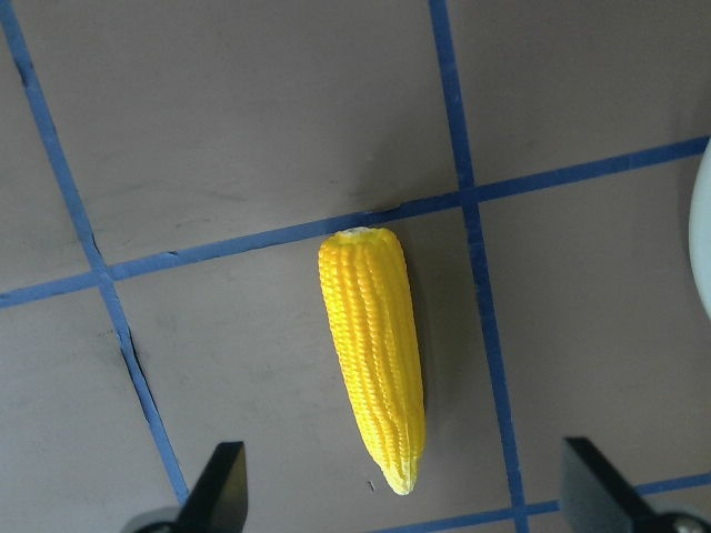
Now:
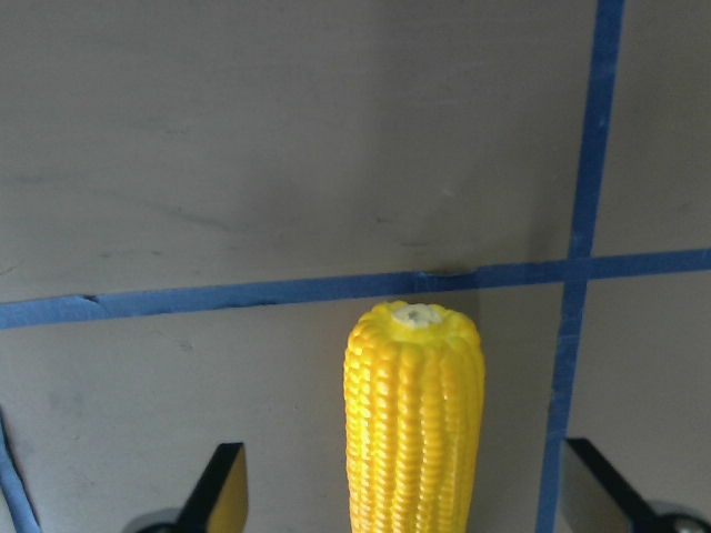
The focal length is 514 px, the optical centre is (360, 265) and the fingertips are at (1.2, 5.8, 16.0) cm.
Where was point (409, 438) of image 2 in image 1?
[355, 300]
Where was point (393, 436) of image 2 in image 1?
[346, 301]
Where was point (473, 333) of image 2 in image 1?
[392, 238]
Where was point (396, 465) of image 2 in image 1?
[352, 321]
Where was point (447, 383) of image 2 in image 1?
[370, 262]
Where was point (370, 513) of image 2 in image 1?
[347, 360]
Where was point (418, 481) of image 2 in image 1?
[367, 330]
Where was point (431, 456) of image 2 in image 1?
[371, 312]
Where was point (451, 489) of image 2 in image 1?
[391, 335]
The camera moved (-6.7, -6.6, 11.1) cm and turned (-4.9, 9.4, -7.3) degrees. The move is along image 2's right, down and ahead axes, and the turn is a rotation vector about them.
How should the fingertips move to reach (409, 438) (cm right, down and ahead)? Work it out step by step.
In image 1: (355, 300)
Lens distortion: small
Without the rotation = (355, 300) rotated by (4.9, -9.4, 7.3) degrees = (268, 250)
Parallax in y = 250 − 438 = -188 px
Pixels from centre = 250 − 265 = -15 px
Depth = (focal length × move down − pixels from centre × move ahead) ÷ parallax = (514 × (-6.6) − (-15) × 11.1) ÷ (-188) = (-3392.4 − (-166.5)) ÷ (-188) = -3225.9 ÷ (-188) = 17.2 cm
Right of the camera = (x − centre x) × depth ÷ focal length = (409 − 360) × 17.2 ÷ 514 = 1.6 cm
Down from the camera = (y − centre y) × depth ÷ focal length = (438 − 265) × 17.2 ÷ 514 = 5.8 cm
Offset = (right, down, depth) − fingertips = (1.6, 5.8, 17.2) − (1.2, 5.8, 16.0) = (0.4, 0.0, 1.2) cm
If I closed now, would that point be between the fingertips? maybe
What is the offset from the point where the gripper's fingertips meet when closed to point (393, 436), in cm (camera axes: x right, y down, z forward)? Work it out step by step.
In image 1: (346, 301)
Lens distortion: small
Without the rotation = (346, 301) rotated by (4.9, -9.4, 7.3) degrees = (259, 250)
Parallax in y = 250 − 436 = -186 px
Pixels from centre = 250 − 265 = -15 px
Depth = (focal length × move down − pixels from centre × move ahead) ÷ parallax = (514 × (-6.6) − (-15) × 11.1) ÷ (-186) = (-3392.4 − (-166.5)) ÷ (-186) = -3225.9 ÷ (-186) = 17.3 cm
Right of the camera = (x − centre x) × depth ÷ focal length = (393 − 360) × 17.3 ÷ 514 = 1.1 cm
Down from the camera = (y − centre y) × depth ÷ focal length = (436 − 265) × 17.3 ÷ 514 = 5.8 cm
Offset = (right, down, depth) − fingertips = (1.1, 5.8, 17.3) − (1.2, 5.8, 16.0) = (-0.1, 0.0, 1.3) cm
If I closed now, would that point be between the fingertips? maybe
